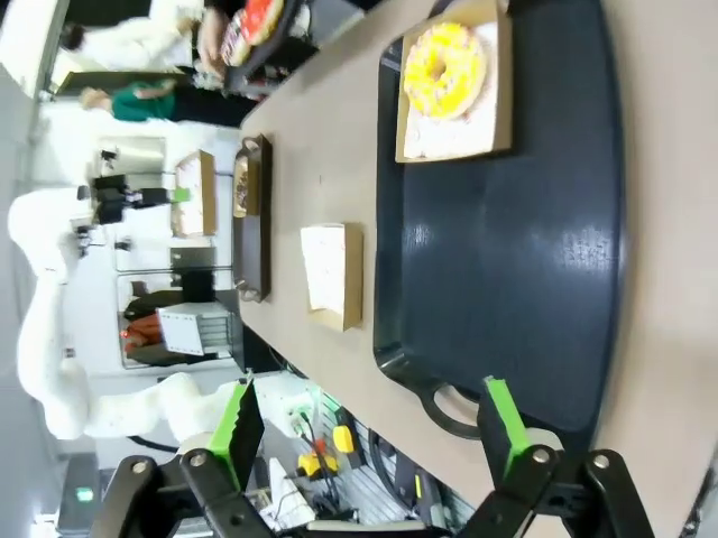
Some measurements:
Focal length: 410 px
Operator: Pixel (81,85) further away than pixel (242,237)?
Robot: yes
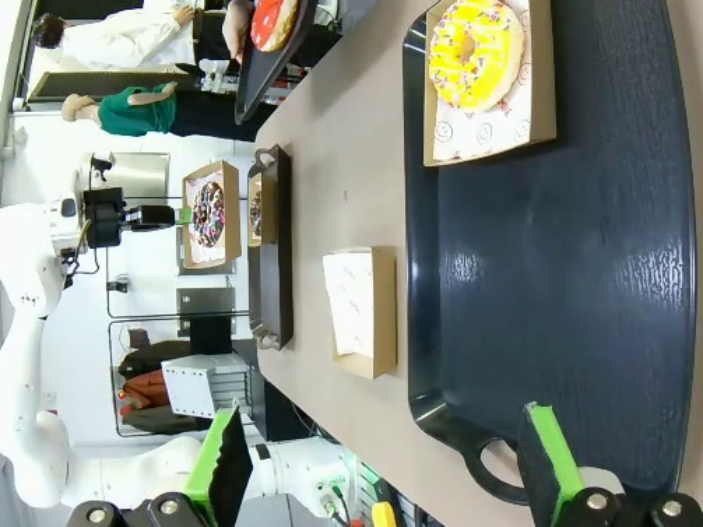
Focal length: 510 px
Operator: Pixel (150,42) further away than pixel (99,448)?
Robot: no
